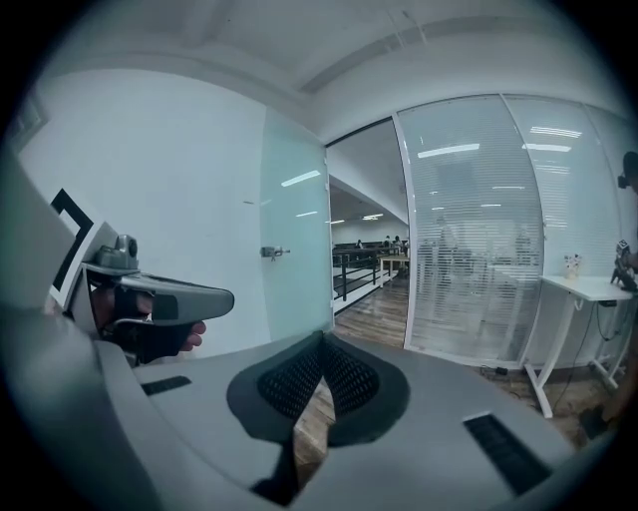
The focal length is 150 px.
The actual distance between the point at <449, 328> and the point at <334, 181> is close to 2.82 metres.
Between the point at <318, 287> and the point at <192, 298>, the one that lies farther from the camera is the point at <318, 287>.
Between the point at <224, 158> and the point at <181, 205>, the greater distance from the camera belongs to the point at <224, 158>.
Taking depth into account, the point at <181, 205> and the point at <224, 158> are 0.52 metres apart.
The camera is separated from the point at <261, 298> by 1.32 metres.
